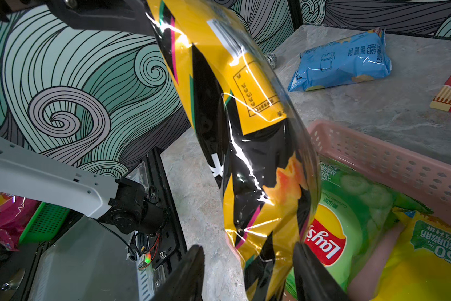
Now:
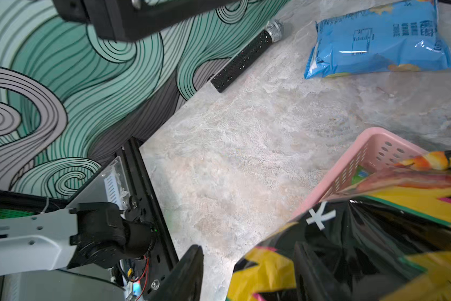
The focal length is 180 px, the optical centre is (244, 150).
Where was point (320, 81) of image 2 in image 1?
[303, 94]
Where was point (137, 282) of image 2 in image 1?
[148, 255]
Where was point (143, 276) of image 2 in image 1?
[153, 248]
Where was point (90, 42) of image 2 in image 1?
[135, 72]
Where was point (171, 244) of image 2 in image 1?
[179, 224]
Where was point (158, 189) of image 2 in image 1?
[172, 183]
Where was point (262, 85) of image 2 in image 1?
hidden
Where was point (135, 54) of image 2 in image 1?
[164, 81]
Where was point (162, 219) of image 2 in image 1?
[173, 205]
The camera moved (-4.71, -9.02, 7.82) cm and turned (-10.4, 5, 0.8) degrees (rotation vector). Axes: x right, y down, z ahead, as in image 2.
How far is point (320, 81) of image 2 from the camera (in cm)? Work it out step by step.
Same point in image 1: (303, 94)
Lens distortion: small, but non-square pixels can throw off triangulation
Depth ≈ 37.4 cm
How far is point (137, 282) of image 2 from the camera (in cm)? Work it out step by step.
Same point in image 1: (148, 255)
Lens distortion: small, but non-square pixels can throw off triangulation
Depth ≈ 35.1 cm
